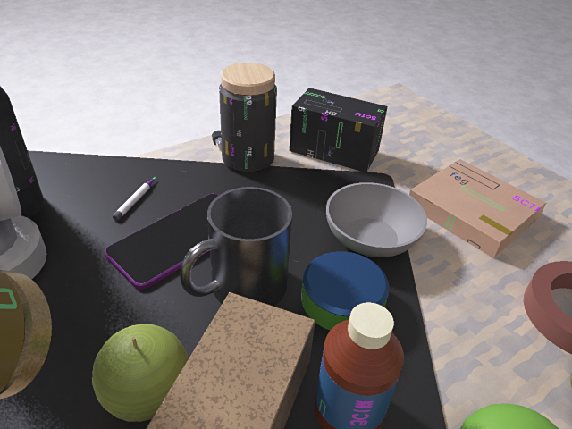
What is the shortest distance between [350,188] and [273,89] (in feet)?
0.52

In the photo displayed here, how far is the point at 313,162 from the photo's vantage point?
0.70 meters

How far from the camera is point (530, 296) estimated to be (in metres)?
0.50

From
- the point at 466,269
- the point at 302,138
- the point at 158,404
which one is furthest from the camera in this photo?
the point at 302,138

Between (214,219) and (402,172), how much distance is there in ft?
1.08

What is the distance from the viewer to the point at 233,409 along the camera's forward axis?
345 millimetres

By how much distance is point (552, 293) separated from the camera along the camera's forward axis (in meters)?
0.53

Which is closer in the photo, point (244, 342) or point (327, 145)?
point (244, 342)

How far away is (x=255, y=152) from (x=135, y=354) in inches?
13.46

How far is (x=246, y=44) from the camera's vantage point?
261.3 cm

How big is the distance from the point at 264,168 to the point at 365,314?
36.3cm

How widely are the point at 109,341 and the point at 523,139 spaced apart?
1.98 m

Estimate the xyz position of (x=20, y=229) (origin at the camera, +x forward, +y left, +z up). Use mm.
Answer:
(514, 278, -15)

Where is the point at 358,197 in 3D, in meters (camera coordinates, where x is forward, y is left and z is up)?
(0.604, -0.090, 0.020)

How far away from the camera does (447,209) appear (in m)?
0.59

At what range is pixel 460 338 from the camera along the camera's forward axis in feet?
1.58

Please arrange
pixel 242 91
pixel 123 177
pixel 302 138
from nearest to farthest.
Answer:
pixel 242 91, pixel 123 177, pixel 302 138

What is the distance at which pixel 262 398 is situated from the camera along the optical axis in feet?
1.16

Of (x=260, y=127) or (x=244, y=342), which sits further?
(x=260, y=127)

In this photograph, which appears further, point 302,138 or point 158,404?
point 302,138

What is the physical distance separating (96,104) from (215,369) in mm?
1912

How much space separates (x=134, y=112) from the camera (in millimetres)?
2002

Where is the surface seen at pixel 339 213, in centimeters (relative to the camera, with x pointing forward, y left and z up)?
(59.0, -6.4, 0.2)
